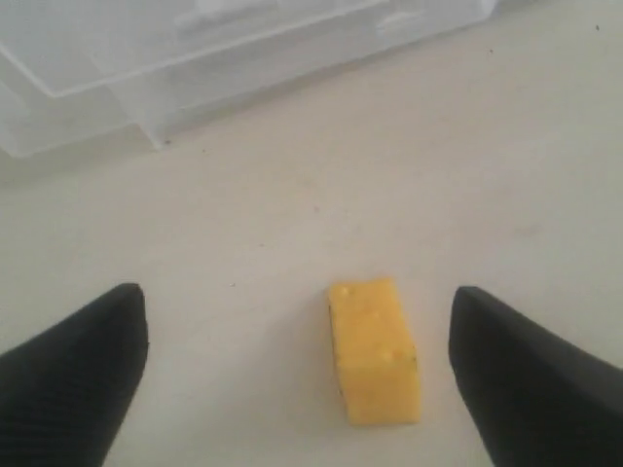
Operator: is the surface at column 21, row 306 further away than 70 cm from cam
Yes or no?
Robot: no
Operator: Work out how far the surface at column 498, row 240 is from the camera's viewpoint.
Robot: Approximately 27.4 cm.
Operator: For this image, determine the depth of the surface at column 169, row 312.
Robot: I'd estimate 29.3 cm.
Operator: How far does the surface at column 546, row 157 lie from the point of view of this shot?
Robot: The surface at column 546, row 157 sits about 29.4 cm away.
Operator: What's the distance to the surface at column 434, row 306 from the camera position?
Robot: The depth is 26.2 cm.
